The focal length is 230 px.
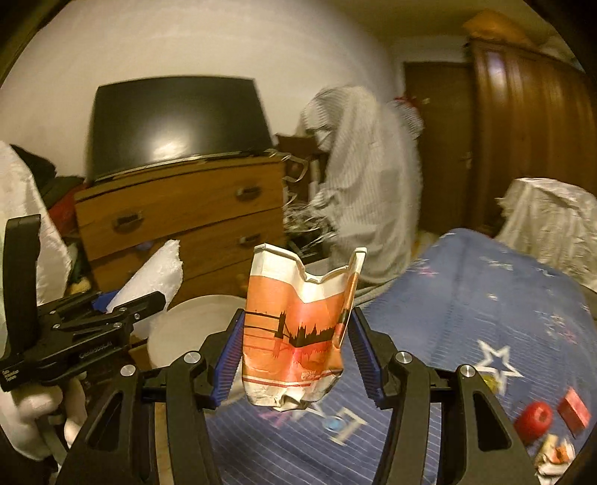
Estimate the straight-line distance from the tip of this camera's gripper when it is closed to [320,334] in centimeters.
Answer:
1.8

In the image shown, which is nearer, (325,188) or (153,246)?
(153,246)

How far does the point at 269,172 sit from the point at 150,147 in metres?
0.502

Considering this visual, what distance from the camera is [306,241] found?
3.578 ft

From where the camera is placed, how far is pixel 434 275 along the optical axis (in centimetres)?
61.8

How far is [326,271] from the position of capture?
3.807 ft

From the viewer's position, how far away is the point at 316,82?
4.134ft

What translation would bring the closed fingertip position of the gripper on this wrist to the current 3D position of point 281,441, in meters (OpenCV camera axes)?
(-0.022, 0.203, 0.097)

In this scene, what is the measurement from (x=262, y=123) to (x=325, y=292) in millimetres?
1129

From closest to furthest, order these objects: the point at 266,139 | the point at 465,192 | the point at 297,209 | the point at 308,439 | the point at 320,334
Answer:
the point at 320,334
the point at 308,439
the point at 266,139
the point at 297,209
the point at 465,192

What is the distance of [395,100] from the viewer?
1827 mm

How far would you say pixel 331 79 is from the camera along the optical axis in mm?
1325

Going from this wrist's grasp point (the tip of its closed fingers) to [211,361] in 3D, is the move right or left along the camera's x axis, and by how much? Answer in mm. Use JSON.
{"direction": "left", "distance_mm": 33}

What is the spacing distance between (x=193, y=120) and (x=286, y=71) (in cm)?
74.1

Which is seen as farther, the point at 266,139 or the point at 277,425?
the point at 266,139

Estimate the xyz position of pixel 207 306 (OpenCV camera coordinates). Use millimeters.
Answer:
(-201, 109, 475)

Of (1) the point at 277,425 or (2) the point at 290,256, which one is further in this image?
(1) the point at 277,425

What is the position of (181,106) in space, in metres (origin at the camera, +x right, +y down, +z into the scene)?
(-0.514, -0.660, 0.753)

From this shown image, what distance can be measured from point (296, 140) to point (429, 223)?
1.831 metres

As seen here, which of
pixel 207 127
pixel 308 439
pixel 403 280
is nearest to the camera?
pixel 308 439

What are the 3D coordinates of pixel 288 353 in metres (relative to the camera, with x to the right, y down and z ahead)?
(-0.005, 0.050, 0.113)

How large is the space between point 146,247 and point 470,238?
1342 millimetres

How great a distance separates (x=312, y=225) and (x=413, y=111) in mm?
1906

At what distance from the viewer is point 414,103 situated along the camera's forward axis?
6.247 ft

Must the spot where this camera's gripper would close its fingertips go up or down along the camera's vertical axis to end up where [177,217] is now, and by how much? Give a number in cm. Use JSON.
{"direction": "up", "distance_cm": 16.0}

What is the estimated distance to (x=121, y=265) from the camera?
0.577 m

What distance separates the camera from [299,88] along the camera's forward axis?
120.1 centimetres
